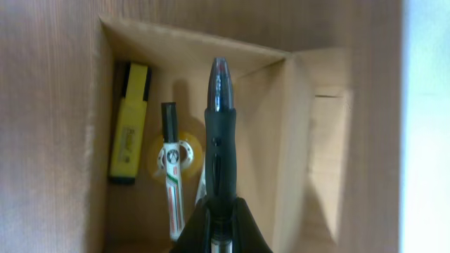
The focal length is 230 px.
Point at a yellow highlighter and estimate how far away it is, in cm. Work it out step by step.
Pixel: (125, 157)
Edges: (121, 183), (138, 65)
Span in the image = sqrt((138 - 121)^2 + (183 - 65)^2) = 119 px
Physical span ≈ 11.4 cm
Depth = focal length * physical span / span in the image = 230 * 11.4 / 119 = 22.0 cm
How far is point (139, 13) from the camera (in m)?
0.232
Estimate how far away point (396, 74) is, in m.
0.368
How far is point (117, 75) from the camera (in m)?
0.223
